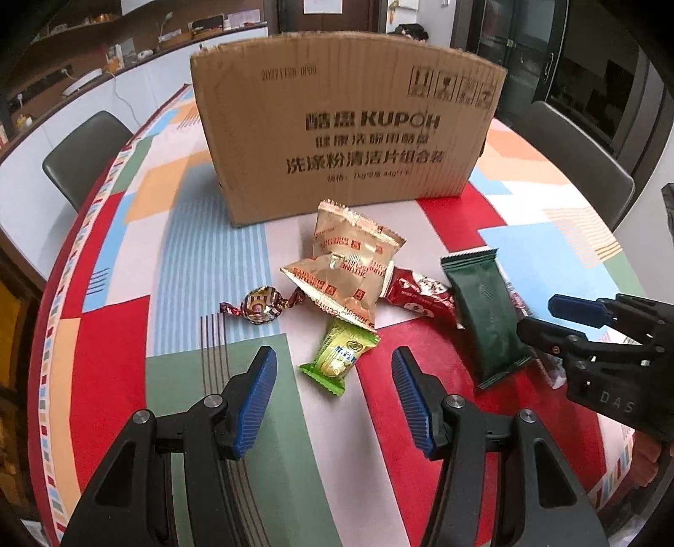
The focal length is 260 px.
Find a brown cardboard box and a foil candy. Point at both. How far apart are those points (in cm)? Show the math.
Brown cardboard box: pixel (346, 139), depth: about 16.3 cm
Foil candy: pixel (259, 304), depth: about 15.7 cm
Offset in the image plane: about 12.8 cm
Depth offset = 16.3 - 15.7 = 0.6 cm
Total distance = sqrt(offset in the image plane^2 + depth offset^2) = sqrt(12.8^2 + 0.6^2) = 12.8 cm
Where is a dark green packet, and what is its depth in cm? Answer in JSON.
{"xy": [485, 320], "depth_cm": 14.6}
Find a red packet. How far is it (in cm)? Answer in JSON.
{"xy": [419, 295], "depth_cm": 16.0}
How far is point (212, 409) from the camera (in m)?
0.071
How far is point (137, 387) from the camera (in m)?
0.136
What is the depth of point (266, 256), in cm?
19.8
